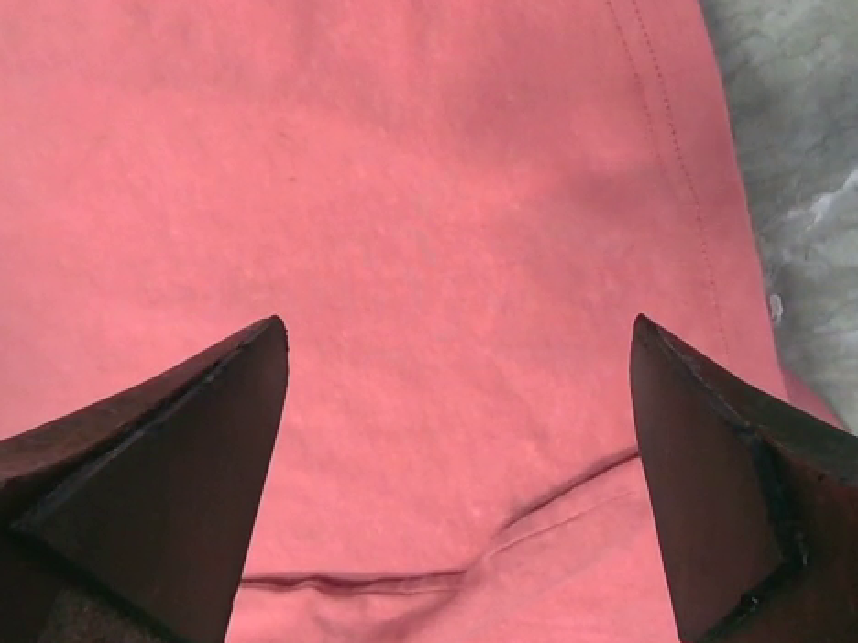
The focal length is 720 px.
Does the end effector need a leftward or rightward shift to align with the cloth @ (x=365, y=79)? Left.
Please tell me the depth of the cloth @ (x=365, y=79) as seen from the camera. Use mm. Approx. 215 mm.
